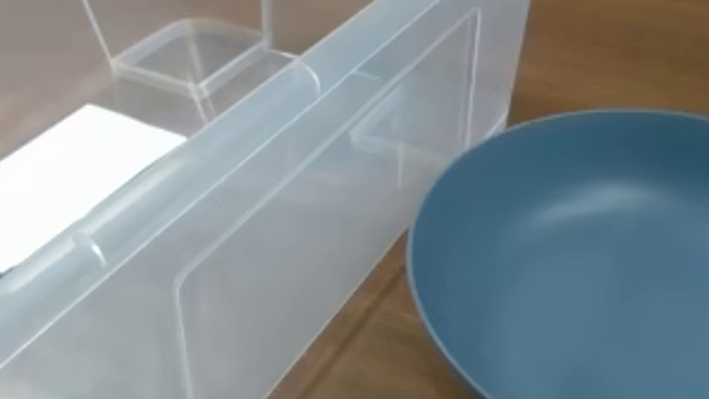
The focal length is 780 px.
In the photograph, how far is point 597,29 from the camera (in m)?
0.525

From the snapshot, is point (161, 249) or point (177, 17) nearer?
point (161, 249)

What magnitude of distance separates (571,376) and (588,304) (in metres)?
0.041

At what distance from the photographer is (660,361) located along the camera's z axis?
0.295 metres

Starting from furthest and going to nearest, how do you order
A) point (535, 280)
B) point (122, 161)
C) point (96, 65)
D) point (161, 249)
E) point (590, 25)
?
point (590, 25)
point (96, 65)
point (122, 161)
point (535, 280)
point (161, 249)

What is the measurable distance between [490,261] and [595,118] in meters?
0.089

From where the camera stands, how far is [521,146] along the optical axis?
34.7 centimetres

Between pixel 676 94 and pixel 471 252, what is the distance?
0.700ft

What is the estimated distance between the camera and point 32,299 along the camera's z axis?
0.543 feet

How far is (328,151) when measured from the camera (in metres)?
0.259

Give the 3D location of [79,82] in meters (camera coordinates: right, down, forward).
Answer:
(-0.158, -0.068, 0.479)

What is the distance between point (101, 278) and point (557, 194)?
0.236 meters

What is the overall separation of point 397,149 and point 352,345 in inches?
3.19

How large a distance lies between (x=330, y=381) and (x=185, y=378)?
82 millimetres

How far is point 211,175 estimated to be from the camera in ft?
0.651

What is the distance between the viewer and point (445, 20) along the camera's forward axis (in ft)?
0.956

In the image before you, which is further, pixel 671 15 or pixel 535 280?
pixel 671 15

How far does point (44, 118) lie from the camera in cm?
45.8

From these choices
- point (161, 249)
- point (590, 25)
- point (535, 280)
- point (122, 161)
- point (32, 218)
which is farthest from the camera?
point (590, 25)

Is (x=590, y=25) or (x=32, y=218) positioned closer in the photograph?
(x=32, y=218)

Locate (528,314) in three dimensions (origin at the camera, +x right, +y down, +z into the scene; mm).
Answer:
(74, 49, 321)

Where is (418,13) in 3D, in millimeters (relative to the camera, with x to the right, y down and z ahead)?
(23, -62, 263)

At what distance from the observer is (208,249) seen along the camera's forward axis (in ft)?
0.715
